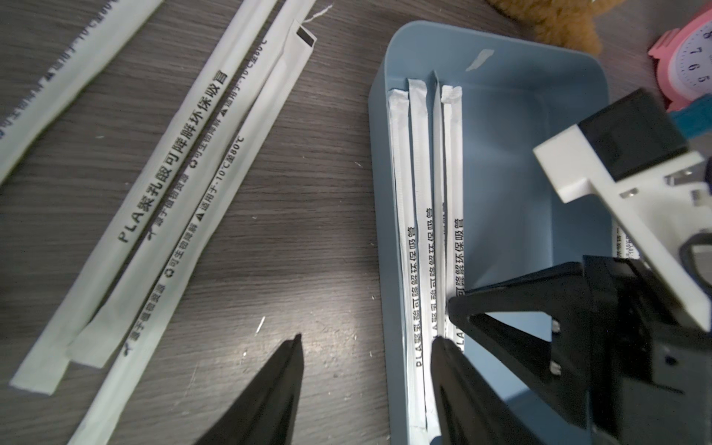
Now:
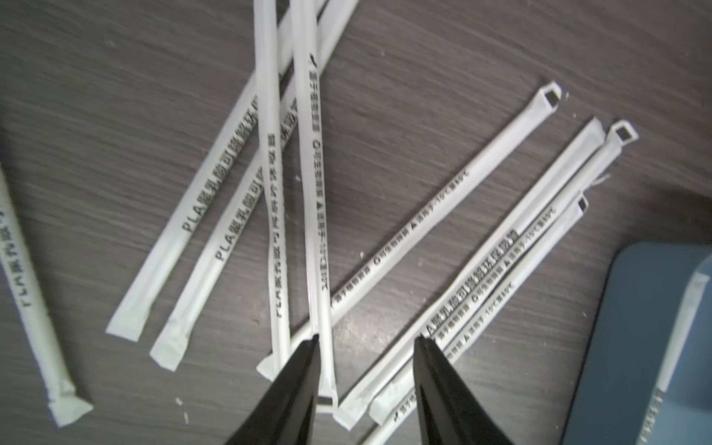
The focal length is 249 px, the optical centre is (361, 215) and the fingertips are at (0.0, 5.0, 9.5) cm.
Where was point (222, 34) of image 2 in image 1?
out of view
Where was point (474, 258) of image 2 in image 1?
[176, 114]
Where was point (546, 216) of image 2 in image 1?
[257, 50]
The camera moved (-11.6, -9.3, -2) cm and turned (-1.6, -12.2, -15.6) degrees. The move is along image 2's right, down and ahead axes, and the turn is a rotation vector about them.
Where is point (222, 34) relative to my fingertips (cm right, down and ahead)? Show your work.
In image 1: out of view, so can't triangulate
Depth by eye ≈ 12.4 cm
Right of the camera ≈ -7.0 cm
Down from the camera ≈ -8.5 cm
From the fingertips = (right, down, depth) - fingertips = (-7.0, -8.5, 12.4) - (0.0, 5.0, 9.5) = (-7.0, -13.5, 2.9) cm
Between the fingers? no
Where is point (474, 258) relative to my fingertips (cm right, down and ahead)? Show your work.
In image 1: (176, 114)
Lens distortion: small
Without the rotation = (176, 114) rotated by (1.6, 12.2, 15.6) degrees = (276, 82)
Disparity in x = 276 - 474 = -198 px
Pixels from centre = 276 - 361 = -85 px
Depth = (focal length * move right - pixels from centre * move ahead) / disparity = (249 * (-11.6) - (-85) * (-2)) / (-198) = (-2888.4 - 170) / (-198) = -3058.4 / (-198) = 15.4 cm
Right of the camera ≈ 7.0 cm
Down from the camera ≈ 2.5 cm
From the fingertips = (right, down, depth) - fingertips = (7.0, 2.5, 15.4) - (0.0, 5.0, 9.5) = (7.0, -2.5, 5.9) cm
Between the fingers? no
